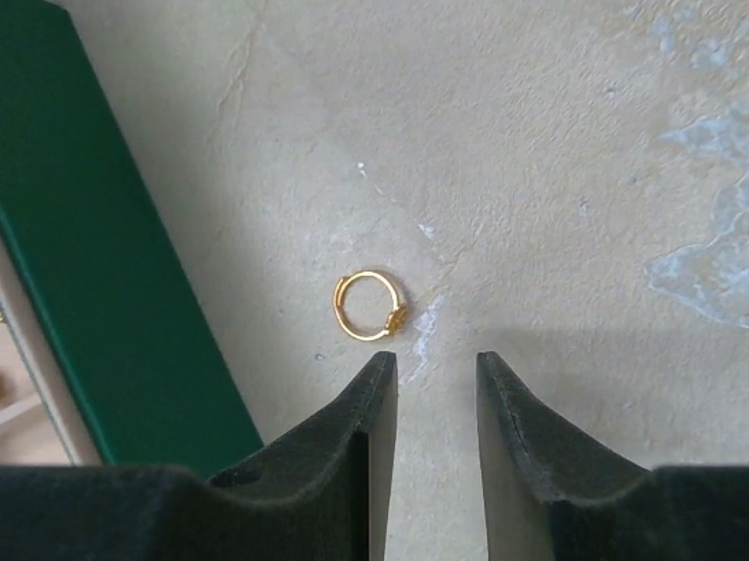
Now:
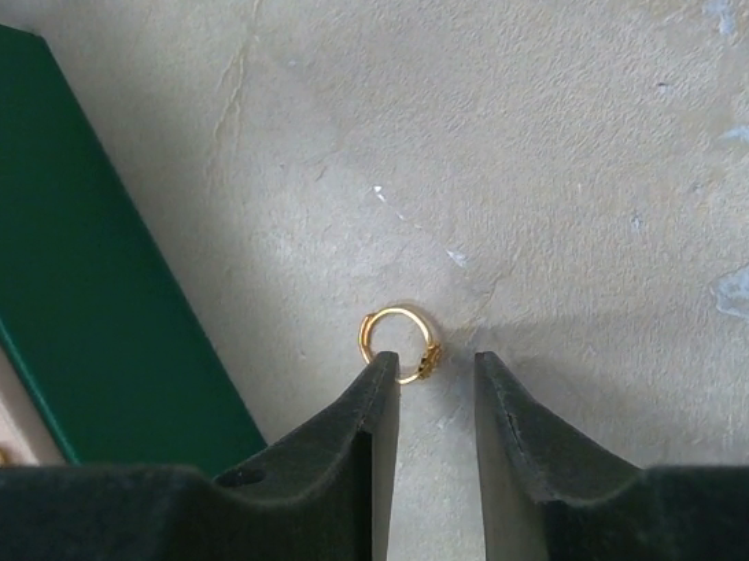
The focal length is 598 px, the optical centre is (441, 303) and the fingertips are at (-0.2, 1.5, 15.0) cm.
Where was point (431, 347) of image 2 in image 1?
[397, 308]
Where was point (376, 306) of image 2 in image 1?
[351, 270]
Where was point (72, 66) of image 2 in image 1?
[91, 37]
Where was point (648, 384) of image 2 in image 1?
[587, 352]
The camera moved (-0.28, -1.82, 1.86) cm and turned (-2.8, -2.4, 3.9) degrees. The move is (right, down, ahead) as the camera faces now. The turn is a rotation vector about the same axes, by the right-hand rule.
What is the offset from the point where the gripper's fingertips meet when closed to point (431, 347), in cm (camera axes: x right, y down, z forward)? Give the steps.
In image 1: (397, 308)
Lens distortion: small
With the camera's turn undone = (397, 308) rotated by (2.8, 2.4, -3.9) degrees = (422, 281)
Shift in y = 281 − 347 = -66 px
Pixels from centre = 281 − 303 = -22 px
Depth = (focal length × move down − pixels from centre × move ahead) / shift = (598 × (-1.82) − (-22) × 1.86) / (-66) = (-1088.36 − (-40.92)) / (-66) = -1047.44 / (-66) = 15.9 cm
Right of the camera = (x − centre x) × depth / focal length = (431 − 441) × 15.9 / 598 = -0.3 cm
Down from the camera = (y − centre y) × depth / focal length = (347 − 303) × 15.9 / 598 = 1.2 cm
From the fingertips = (right, down, depth) − fingertips = (-0.3, 1.2, 15.9) − (-0.2, 1.5, 15.0) = (-0.1, -0.3, 0.9) cm
Would the fingertips close on that exact spot? maybe
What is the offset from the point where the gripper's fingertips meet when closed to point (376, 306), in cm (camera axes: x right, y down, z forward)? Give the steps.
In image 1: (351, 270)
Lens distortion: small
With the camera's turn undone = (351, 270) rotated by (2.8, 2.4, -3.9) degrees = (373, 246)
Shift in y = 246 − 306 = -60 px
Pixels from centre = 246 − 303 = -57 px
Depth = (focal length × move down − pixels from centre × move ahead) / shift = (598 × (-1.82) − (-57) × 1.86) / (-60) = (-1088.36 − (-106.02)) / (-60) = -982.34 / (-60) = 16.4 cm
Right of the camera = (x − centre x) × depth / focal length = (376 − 441) × 16.4 / 598 = -1.8 cm
Down from the camera = (y − centre y) × depth / focal length = (306 − 303) × 16.4 / 598 = 0.1 cm
From the fingertips = (right, down, depth) − fingertips = (-1.8, 0.1, 16.4) − (-0.2, 1.5, 15.0) = (-1.6, -1.4, 1.4) cm
Would the fingertips close on that exact spot? no
